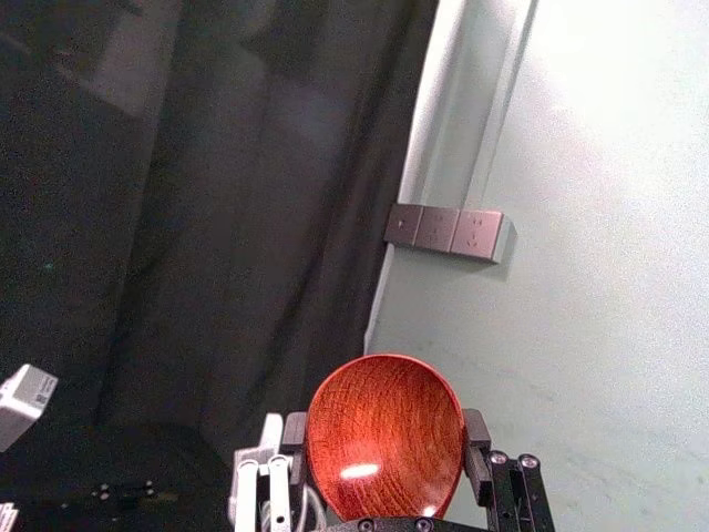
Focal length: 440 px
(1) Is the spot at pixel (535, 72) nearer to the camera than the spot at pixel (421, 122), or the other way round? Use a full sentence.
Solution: Measured from the camera, the closer of the spot at pixel (421, 122) and the spot at pixel (535, 72) is the spot at pixel (535, 72).
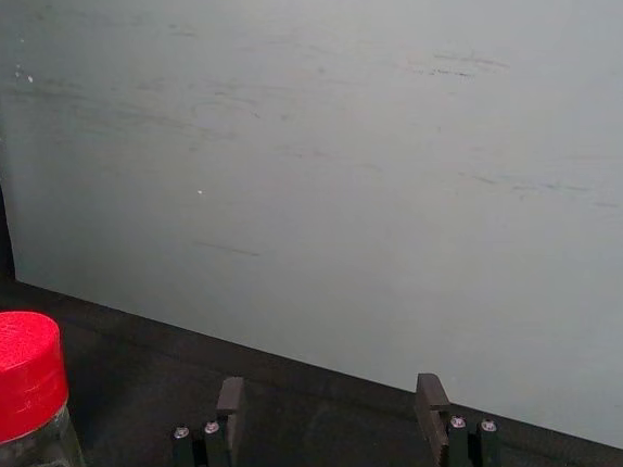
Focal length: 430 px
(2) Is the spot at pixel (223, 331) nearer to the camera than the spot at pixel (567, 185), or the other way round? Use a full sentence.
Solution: Measured from the camera, the closer of the spot at pixel (567, 185) and the spot at pixel (223, 331) is the spot at pixel (567, 185).
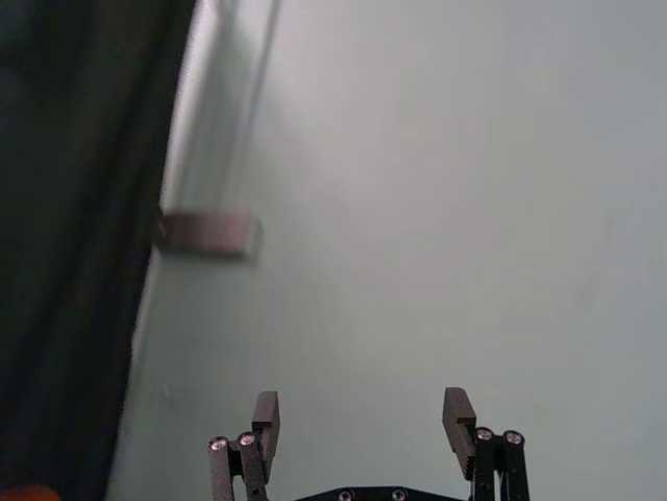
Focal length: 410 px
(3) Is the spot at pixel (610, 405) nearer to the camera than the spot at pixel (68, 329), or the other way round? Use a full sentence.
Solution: Measured from the camera, the closer of the spot at pixel (68, 329) and the spot at pixel (610, 405) is the spot at pixel (610, 405).
